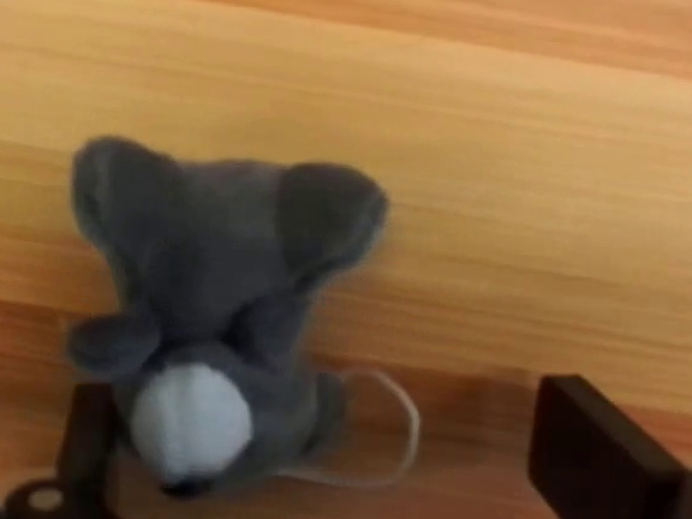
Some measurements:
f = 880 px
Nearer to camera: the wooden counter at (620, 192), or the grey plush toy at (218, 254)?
the grey plush toy
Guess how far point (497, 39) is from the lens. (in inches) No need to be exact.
I'd say 6in.
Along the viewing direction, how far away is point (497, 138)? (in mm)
Around 165mm.
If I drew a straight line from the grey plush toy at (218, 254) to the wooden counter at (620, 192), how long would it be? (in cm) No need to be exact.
7cm
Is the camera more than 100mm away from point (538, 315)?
yes
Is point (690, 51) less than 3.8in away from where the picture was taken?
no
